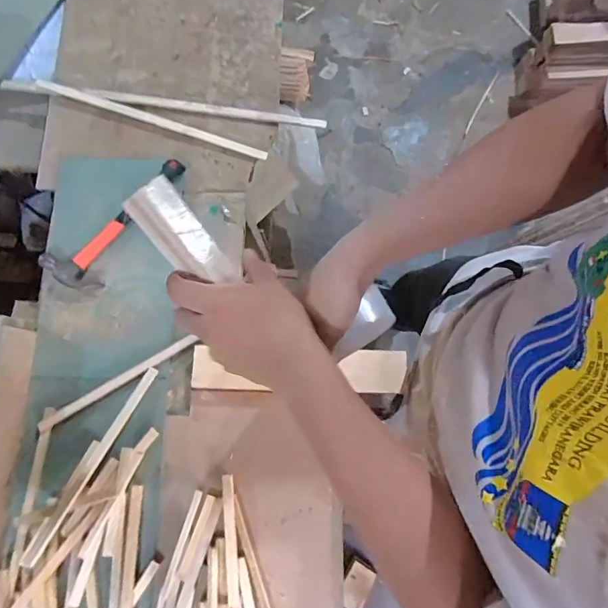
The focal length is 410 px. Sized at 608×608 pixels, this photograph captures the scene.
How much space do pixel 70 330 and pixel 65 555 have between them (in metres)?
0.315

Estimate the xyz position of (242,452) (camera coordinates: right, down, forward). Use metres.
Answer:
(-0.089, 0.215, 0.599)

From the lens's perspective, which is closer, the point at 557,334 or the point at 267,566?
the point at 557,334

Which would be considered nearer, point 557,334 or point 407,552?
point 557,334

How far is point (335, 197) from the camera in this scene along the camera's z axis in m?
1.565

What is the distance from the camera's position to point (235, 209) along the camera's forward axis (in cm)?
70.3

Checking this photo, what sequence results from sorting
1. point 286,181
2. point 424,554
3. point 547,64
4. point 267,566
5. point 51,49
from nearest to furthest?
point 424,554
point 267,566
point 51,49
point 286,181
point 547,64

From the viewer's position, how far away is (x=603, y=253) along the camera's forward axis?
24.8 cm

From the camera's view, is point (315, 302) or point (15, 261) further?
point (15, 261)

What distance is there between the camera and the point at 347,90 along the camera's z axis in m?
1.627

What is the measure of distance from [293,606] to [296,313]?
43.5 centimetres

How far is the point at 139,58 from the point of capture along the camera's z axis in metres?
0.770

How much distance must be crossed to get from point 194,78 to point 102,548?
78.2cm

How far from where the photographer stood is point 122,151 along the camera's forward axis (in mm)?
735

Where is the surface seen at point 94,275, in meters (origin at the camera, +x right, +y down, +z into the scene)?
(-0.337, -0.046, 0.663)

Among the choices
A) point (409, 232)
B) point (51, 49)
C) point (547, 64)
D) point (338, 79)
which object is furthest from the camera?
point (338, 79)

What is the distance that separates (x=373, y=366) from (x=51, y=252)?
53.6 centimetres

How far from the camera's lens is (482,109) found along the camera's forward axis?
5.093 ft

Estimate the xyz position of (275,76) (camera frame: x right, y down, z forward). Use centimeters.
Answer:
(-5.3, -41.9, 75.8)

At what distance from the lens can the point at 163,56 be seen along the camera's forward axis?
0.777m

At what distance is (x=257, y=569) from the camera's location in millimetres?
563

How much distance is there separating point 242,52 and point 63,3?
1.251 feet

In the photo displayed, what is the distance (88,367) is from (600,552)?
2.105ft
